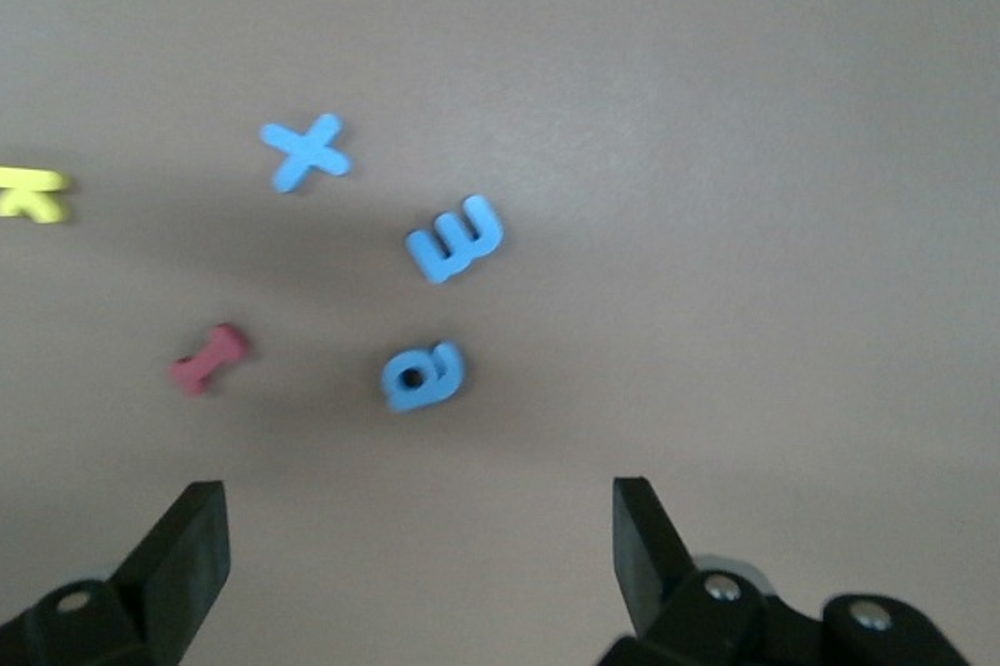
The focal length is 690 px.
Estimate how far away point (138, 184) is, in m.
0.291
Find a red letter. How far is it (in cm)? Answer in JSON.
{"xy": [209, 357], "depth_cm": 29.0}
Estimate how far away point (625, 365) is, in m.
0.298
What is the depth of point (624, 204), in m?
0.294
